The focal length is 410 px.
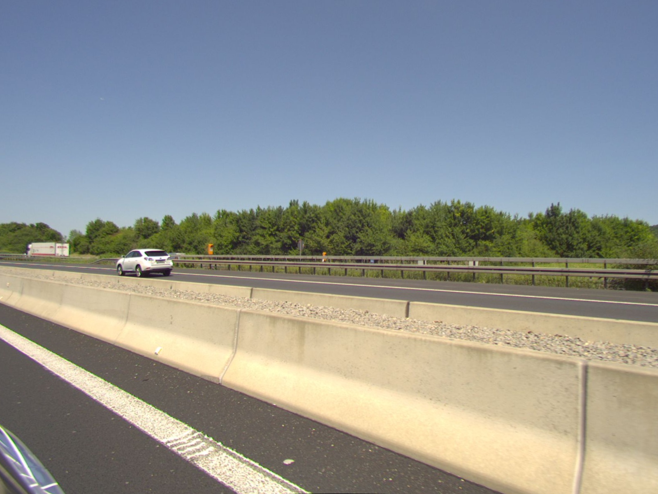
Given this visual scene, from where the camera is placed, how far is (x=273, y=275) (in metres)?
26.3

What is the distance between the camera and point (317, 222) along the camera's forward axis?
247 feet

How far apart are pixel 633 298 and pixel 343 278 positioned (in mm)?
13023

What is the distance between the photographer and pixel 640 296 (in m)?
12.8

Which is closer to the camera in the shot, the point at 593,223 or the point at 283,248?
the point at 593,223

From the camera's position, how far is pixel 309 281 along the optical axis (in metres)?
20.8

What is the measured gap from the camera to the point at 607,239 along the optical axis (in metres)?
63.1

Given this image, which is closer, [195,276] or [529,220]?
[195,276]

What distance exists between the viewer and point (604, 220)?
65.8 m

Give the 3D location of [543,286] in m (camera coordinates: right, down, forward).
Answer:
(8.82, 1.58, 16.64)

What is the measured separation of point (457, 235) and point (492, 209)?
35.7 ft

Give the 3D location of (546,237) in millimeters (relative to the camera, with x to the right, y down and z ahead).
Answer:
(34722, -1467, 64485)

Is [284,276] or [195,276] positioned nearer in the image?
[284,276]

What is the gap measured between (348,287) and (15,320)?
36.8ft

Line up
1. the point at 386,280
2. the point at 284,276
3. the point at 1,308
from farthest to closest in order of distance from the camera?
the point at 284,276, the point at 386,280, the point at 1,308

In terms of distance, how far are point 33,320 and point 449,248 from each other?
2351 inches

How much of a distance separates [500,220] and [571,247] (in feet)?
36.5

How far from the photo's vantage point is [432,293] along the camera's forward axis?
14405 millimetres

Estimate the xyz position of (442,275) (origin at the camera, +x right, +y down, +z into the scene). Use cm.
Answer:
(589, 144, 2113)

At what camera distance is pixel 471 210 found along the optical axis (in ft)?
215

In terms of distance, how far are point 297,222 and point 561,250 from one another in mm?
44657

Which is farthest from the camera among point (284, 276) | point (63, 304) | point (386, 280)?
point (284, 276)

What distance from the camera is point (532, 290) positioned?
14862mm
